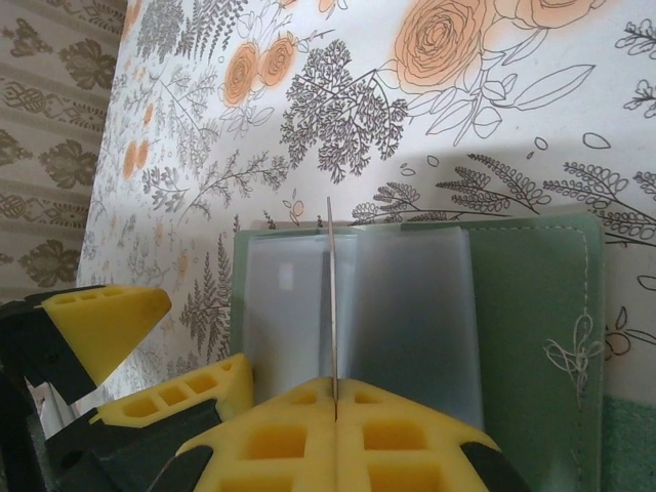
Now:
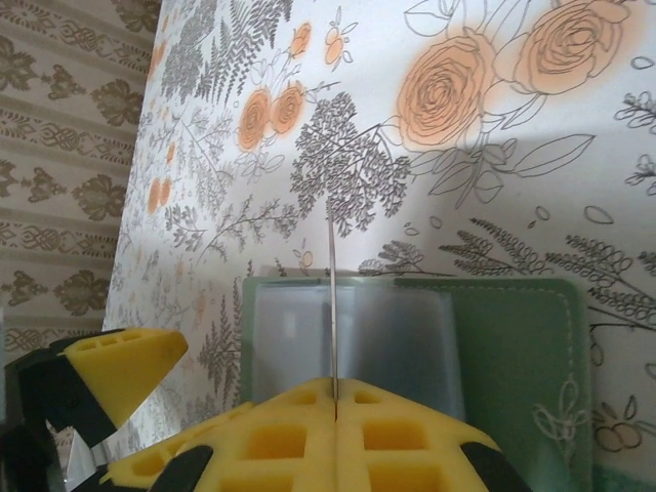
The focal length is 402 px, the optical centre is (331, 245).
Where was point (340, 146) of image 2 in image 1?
[334, 93]
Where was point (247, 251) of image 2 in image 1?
[233, 206]
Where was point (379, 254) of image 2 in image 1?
[374, 197]
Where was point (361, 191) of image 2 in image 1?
[355, 136]
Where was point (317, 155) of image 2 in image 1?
[309, 104]
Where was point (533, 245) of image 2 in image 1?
[531, 175]
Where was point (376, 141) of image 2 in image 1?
[372, 86]
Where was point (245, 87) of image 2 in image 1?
[231, 41]
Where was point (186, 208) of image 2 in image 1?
[165, 169]
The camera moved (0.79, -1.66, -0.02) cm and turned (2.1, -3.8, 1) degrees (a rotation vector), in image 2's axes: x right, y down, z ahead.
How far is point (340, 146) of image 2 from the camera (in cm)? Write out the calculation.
In image 1: (334, 93)
Lens distortion: small
With the camera's turn undone = (334, 93) rotated by (-2.1, 3.8, -1) degrees = (358, 109)
Disparity in y = 109 - 146 = -37 px
Pixels from centre = 109 - 245 = -136 px
Depth = (focal length * move down - pixels from centre * move ahead) / disparity = (402 * (-1.66) - (-136) * (-0.02)) / (-37) = (-667.32 - 2.72) / (-37) = -670.04 / (-37) = 18.1 cm
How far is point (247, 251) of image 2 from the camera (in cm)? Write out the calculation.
In image 1: (233, 206)
Lens distortion: small
With the camera's turn undone = (233, 206) rotated by (-2.1, 3.8, -1) degrees = (261, 223)
Disparity in y = 223 - 251 = -28 px
Pixels from centre = 223 - 245 = -22 px
Depth = (focal length * move down - pixels from centre * move ahead) / disparity = (402 * (-1.66) - (-22) * (-0.02)) / (-28) = (-667.32 - 0.44) / (-28) = -667.76 / (-28) = 23.8 cm
